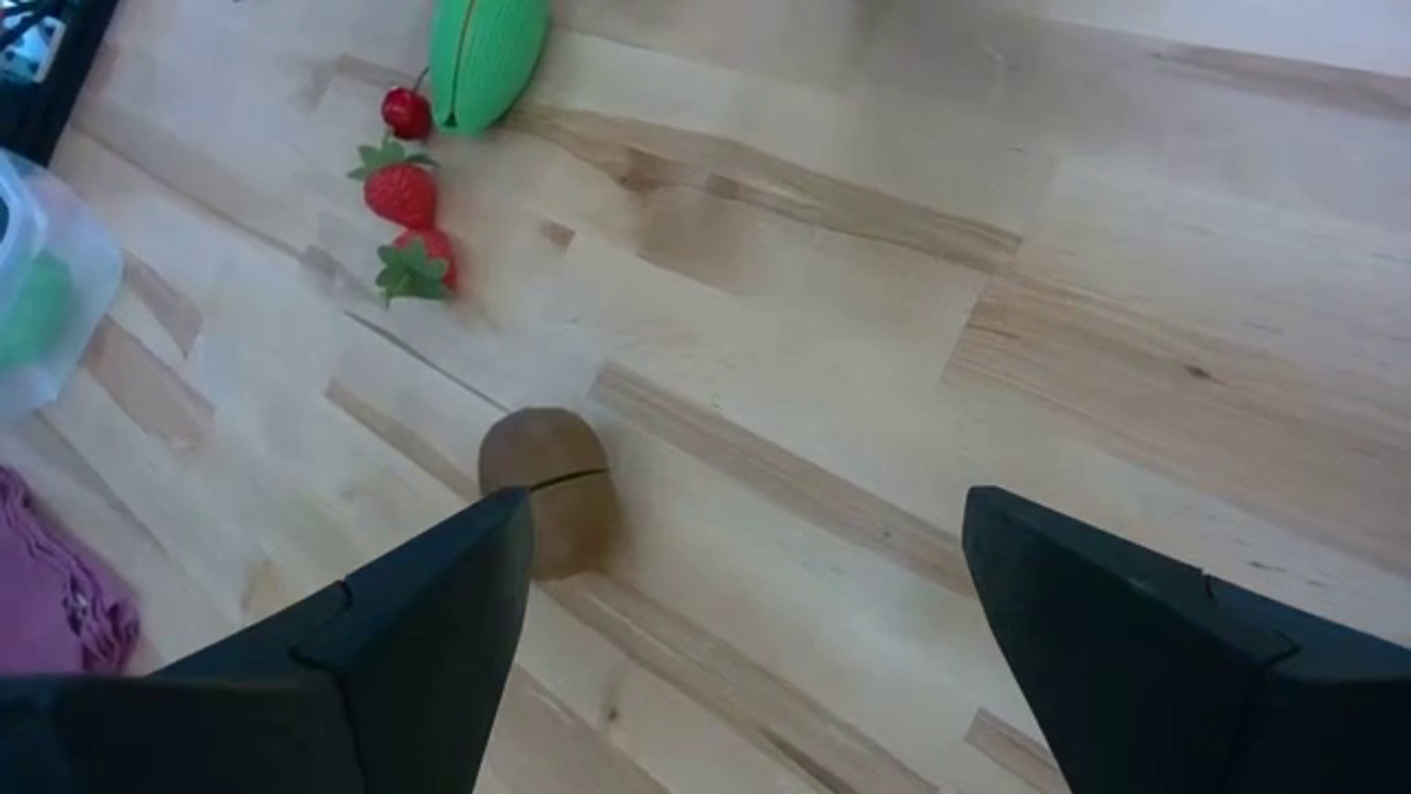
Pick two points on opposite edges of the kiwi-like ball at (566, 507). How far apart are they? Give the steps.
Actual span: about 6.3 cm
Edges: (511, 416), (599, 561)
Span in pixels = sqrt((599 - 511)^2 + (561 - 416)^2) = 170 px
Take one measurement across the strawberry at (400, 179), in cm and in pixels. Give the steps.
Actual span: about 3.5 cm
Edges: (384, 218), (410, 155)
Span in pixels = sqrt((410 - 384)^2 + (218 - 155)^2) = 68 px
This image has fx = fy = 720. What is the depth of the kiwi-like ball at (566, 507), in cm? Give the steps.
Distance = focal length * actual span / span in pixels = 720 * 6.3 / 170 = 26.7 cm
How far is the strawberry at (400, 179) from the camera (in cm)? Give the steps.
Distance = focal length * actual span / span in pixels = 720 * 3.5 / 68 = 37.1 cm
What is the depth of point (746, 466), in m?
0.27
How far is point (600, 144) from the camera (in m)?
0.32
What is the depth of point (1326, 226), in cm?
20.4
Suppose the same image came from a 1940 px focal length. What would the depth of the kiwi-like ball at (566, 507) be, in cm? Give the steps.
Distance = focal length * actual span / span in pixels = 1940 * 6.3 / 170 = 71.9 cm
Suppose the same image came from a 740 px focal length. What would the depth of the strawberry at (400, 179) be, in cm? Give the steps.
Distance = focal length * actual span / span in pixels = 740 * 3.5 / 68 = 38.1 cm
